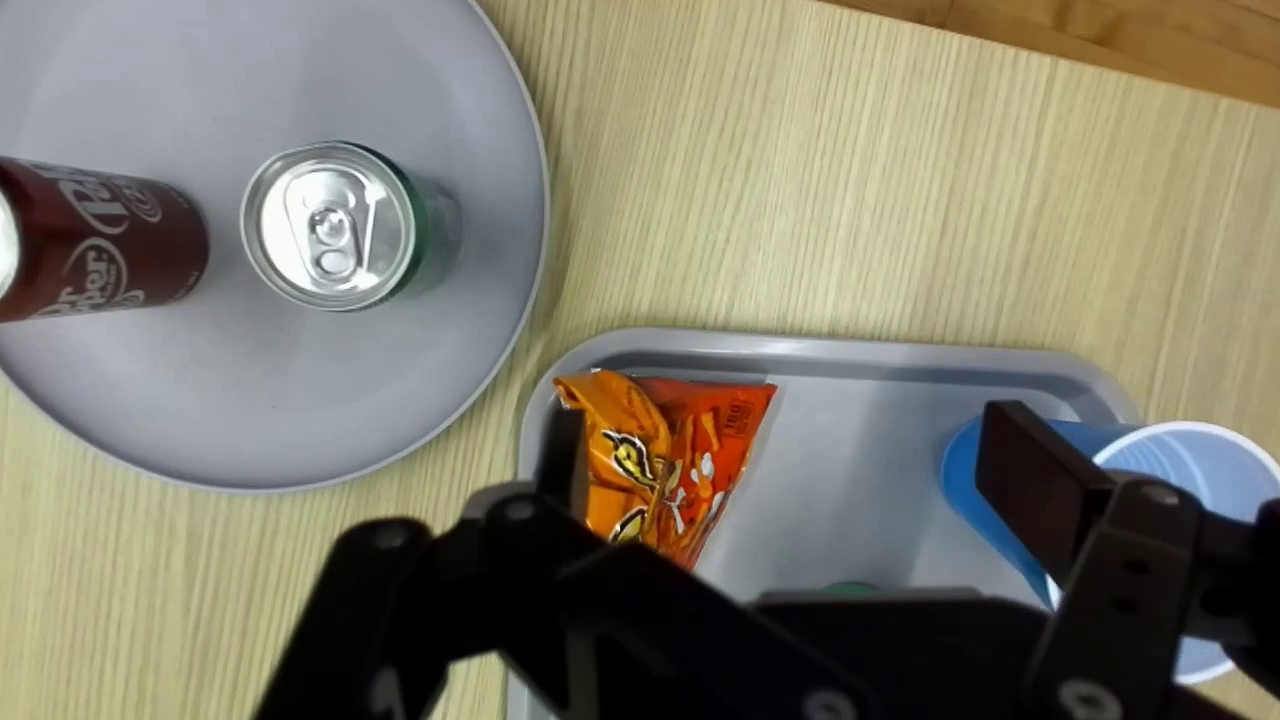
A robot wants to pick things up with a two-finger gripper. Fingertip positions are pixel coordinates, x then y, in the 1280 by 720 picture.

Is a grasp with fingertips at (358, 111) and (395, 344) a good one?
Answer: Yes

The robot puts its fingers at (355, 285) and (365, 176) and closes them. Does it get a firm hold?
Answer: No

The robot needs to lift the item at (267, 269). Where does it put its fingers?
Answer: [[351, 336], [369, 123]]

